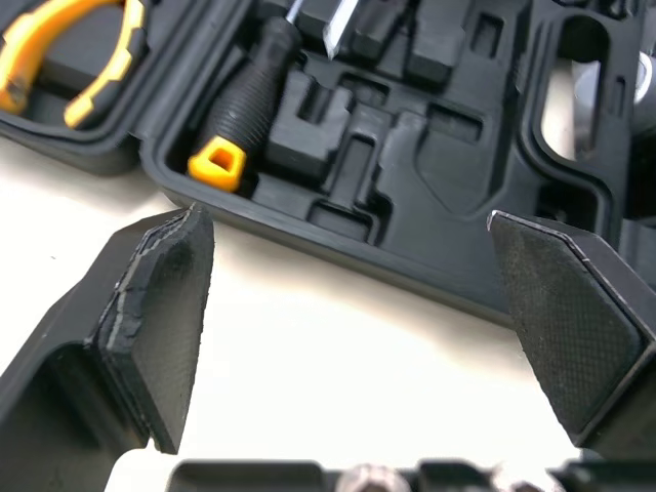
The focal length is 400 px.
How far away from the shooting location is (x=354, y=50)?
19.2 cm

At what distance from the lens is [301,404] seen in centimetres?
14.6

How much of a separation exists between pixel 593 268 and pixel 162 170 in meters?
0.140

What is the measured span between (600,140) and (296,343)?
0.160m

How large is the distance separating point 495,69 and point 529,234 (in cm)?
14.5

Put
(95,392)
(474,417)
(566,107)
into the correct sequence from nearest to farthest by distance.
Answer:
(95,392)
(474,417)
(566,107)

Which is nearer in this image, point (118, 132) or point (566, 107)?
point (118, 132)

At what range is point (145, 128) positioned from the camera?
15.5cm

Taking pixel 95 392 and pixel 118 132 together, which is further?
pixel 118 132

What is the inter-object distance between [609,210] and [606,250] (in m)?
0.118

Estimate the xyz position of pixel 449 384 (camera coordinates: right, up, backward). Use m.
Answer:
(0.045, -0.052, -0.149)

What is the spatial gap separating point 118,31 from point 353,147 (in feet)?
0.390

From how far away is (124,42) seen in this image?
0.558 ft

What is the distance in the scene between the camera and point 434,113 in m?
0.189

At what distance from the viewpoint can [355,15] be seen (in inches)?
7.74

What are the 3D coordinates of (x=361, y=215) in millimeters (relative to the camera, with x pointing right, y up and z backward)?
(13, 12, -165)

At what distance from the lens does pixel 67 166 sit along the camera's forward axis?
173mm

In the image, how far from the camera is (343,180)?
0.167m

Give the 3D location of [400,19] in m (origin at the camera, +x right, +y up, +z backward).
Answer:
(0.036, 0.112, -0.200)

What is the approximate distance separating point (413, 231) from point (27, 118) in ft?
0.537

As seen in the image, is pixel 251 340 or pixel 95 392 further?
pixel 251 340

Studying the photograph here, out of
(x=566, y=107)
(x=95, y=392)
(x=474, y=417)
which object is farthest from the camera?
(x=566, y=107)

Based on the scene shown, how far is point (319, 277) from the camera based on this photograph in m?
0.163
